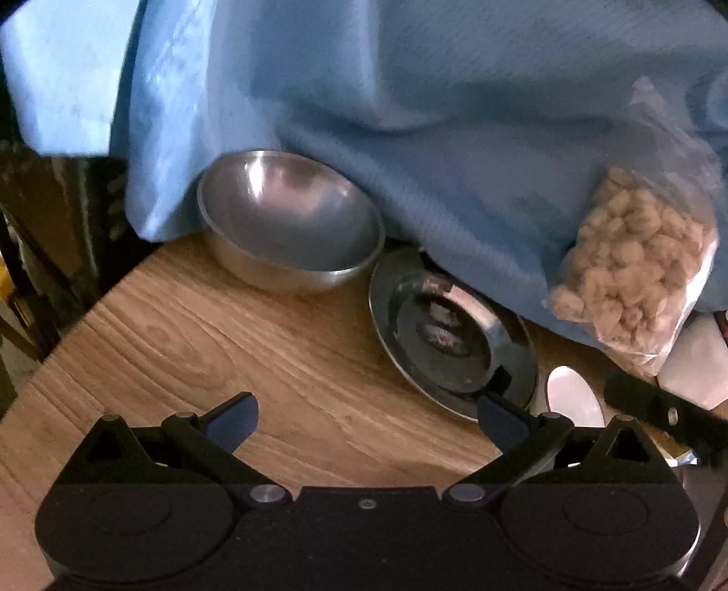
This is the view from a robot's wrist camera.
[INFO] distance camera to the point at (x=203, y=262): 20.7 cm
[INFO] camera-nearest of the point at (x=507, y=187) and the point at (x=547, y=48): the point at (x=547, y=48)
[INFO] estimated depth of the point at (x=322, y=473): 16.5 cm
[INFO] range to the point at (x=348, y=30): 15.0 cm
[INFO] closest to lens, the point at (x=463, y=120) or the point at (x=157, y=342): the point at (x=157, y=342)
